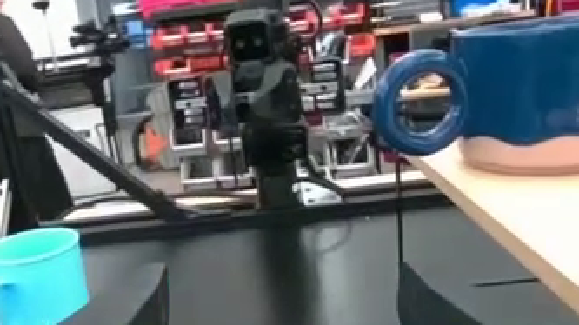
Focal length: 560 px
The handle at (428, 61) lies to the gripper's right.
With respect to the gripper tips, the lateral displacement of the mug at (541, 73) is 16.5cm right.
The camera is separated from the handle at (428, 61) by 34.4cm.
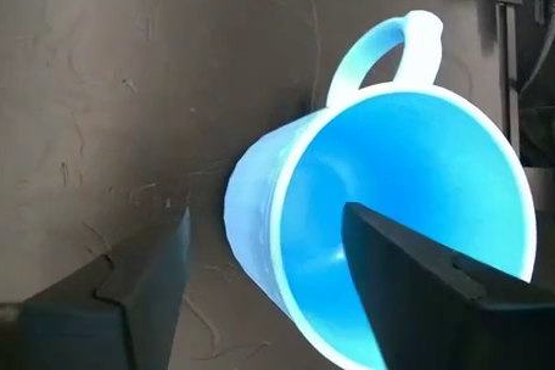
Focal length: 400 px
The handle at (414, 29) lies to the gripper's right.
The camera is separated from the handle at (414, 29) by 13.4cm.
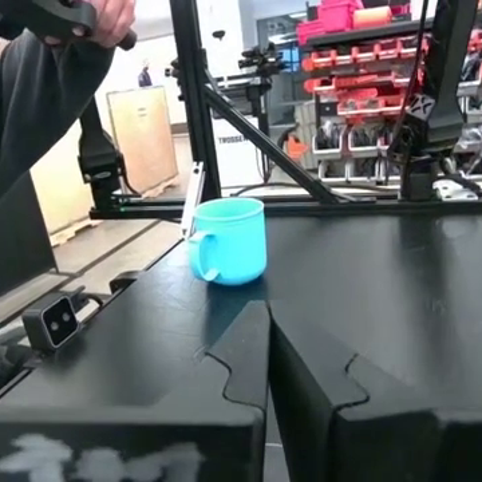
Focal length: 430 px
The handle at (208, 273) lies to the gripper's left.
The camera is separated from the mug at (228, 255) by 51.0cm.
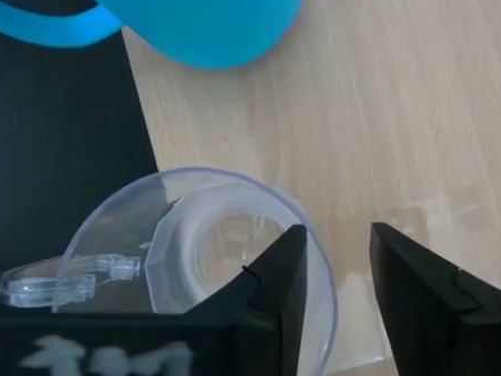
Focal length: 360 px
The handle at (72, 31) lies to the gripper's left.
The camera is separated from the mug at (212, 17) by 12.2cm.
